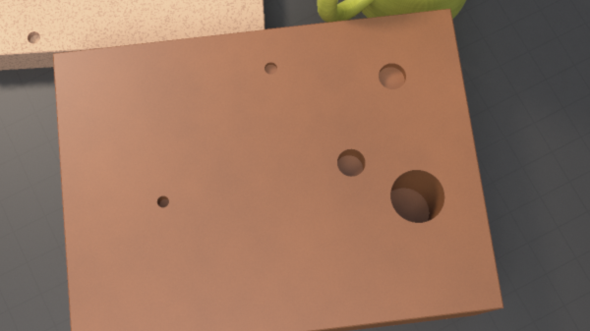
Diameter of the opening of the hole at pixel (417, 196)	25 millimetres
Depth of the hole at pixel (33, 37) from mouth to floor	5 millimetres
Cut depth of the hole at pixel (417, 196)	42 millimetres
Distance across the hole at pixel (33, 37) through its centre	7 millimetres
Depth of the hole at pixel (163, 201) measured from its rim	8 millimetres
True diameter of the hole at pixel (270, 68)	6 millimetres
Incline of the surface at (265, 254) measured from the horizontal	0 degrees
